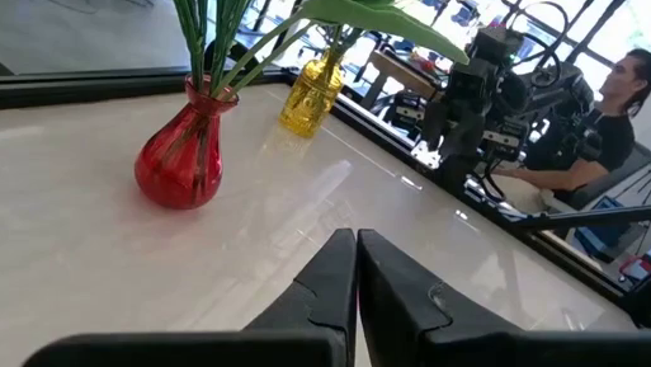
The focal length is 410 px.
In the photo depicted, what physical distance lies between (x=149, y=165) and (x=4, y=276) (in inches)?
4.75

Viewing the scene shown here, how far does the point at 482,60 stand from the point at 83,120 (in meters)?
0.488

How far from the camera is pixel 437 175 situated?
2.459 ft

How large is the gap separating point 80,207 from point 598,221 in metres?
0.739

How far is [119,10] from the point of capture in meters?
3.147

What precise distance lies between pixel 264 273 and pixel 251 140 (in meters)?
0.229

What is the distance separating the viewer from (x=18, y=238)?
24.5 centimetres

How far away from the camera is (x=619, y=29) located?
395.9cm

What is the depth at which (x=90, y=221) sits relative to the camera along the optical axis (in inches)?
11.15

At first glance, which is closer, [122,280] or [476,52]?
[122,280]

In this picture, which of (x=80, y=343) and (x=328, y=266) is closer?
(x=80, y=343)

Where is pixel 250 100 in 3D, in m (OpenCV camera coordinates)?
(-0.115, -0.127, 0.627)

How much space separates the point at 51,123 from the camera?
0.347m

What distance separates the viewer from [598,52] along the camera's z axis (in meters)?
4.057

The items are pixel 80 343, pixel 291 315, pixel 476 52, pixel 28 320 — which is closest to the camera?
pixel 80 343

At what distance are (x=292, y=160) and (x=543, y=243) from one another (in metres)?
0.491

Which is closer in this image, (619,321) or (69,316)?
(69,316)

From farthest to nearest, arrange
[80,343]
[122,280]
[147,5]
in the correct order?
[147,5]
[122,280]
[80,343]

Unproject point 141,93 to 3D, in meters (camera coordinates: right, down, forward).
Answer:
(-0.211, -0.103, 0.463)

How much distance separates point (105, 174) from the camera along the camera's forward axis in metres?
0.330

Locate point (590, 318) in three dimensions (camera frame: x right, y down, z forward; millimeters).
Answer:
(382, 194, 597)

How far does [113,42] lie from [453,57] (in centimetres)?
292.8

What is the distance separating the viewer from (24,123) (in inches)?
12.95
